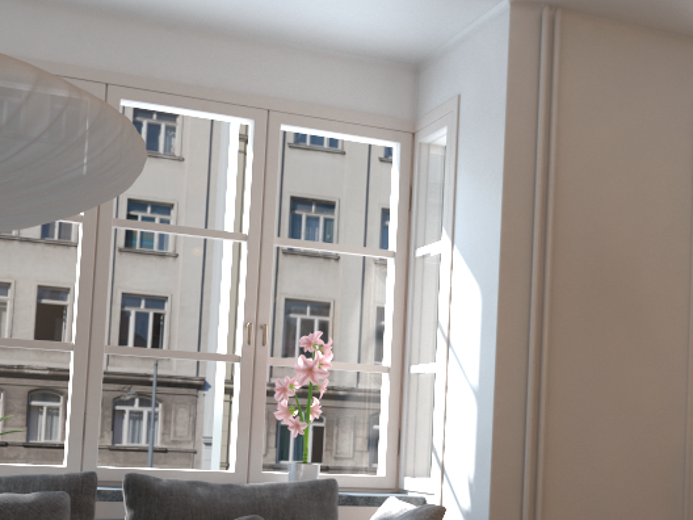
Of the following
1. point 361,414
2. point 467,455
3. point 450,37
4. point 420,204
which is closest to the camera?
point 467,455

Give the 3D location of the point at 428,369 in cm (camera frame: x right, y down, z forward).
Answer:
(36, 48, 503)

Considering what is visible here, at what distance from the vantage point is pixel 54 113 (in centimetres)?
212

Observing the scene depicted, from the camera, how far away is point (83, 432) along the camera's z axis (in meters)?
4.82

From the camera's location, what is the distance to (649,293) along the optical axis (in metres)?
4.68

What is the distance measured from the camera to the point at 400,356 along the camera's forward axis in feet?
17.4

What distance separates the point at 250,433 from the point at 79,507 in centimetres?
103

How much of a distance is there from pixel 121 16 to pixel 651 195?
92.2 inches

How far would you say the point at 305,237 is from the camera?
184 ft

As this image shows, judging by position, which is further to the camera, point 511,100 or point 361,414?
point 361,414

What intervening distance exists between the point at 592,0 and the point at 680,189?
86cm

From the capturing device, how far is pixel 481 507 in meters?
4.40

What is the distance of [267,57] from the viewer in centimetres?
529

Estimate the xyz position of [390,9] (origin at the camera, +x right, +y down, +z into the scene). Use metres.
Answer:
(0.18, -1.01, 4.83)

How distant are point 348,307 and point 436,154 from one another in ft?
83.3

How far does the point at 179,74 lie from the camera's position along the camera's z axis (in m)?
5.15

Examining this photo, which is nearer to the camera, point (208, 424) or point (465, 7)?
point (465, 7)

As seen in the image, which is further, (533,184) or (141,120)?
(141,120)

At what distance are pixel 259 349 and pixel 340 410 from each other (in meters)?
49.8

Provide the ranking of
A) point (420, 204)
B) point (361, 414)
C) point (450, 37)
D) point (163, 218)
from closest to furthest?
point (450, 37) < point (420, 204) < point (361, 414) < point (163, 218)

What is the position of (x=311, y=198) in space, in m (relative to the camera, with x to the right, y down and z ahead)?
(-1.61, -2.88, 56.47)

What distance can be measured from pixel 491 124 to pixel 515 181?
0.29 m

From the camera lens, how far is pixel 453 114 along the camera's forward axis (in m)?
5.04
